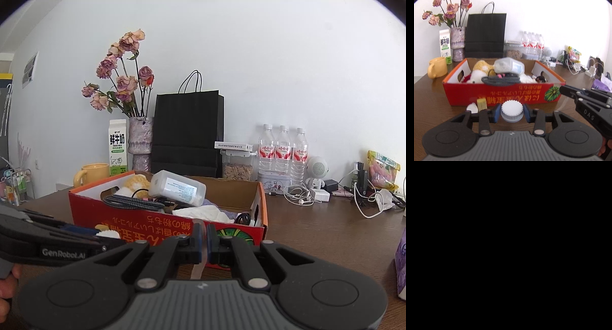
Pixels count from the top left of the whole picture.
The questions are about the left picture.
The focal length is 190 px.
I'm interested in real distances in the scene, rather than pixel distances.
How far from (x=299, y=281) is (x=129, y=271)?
0.204 ft

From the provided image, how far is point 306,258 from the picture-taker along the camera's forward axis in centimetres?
6.7

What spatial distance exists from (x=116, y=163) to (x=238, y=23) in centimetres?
79.0

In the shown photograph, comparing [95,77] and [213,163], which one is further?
[95,77]

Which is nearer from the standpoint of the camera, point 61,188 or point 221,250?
point 221,250

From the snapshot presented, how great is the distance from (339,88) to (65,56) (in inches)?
66.87

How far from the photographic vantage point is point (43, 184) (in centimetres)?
120.7

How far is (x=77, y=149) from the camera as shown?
0.970m

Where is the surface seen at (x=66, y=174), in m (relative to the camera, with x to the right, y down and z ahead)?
(-0.944, -0.061, 1.053)

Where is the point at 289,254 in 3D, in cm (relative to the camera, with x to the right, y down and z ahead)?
(3.8, 3.2, 7.4)

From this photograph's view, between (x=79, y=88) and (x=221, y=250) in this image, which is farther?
(x=79, y=88)

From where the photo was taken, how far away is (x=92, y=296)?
42mm

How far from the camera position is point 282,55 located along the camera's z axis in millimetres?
572

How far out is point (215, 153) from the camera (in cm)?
62.0

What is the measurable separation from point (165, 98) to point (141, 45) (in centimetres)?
40.6

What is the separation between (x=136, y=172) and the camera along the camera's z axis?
48.8 cm

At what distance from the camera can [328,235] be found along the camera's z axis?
0.307 metres
